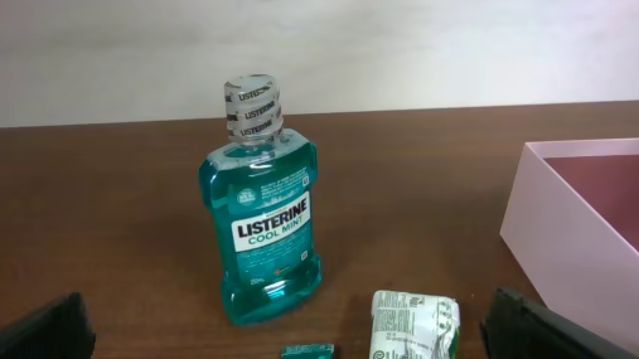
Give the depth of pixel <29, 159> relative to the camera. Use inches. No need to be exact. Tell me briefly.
The depth of pixel <29, 159> is 20 in.

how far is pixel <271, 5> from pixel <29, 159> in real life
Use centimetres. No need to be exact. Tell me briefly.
The direct distance between pixel <29, 159> and pixel <271, 5> works out to 38 cm.

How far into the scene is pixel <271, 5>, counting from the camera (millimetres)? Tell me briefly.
From the viewpoint of this photo, pixel <271, 5> is 536 mm away.

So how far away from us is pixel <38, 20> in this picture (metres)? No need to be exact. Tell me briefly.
The depth of pixel <38, 20> is 0.53 m.

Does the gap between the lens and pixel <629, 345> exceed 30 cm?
Nope

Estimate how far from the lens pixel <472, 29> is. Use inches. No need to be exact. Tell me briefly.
The z-distance from the camera to pixel <472, 29> is 22 in.

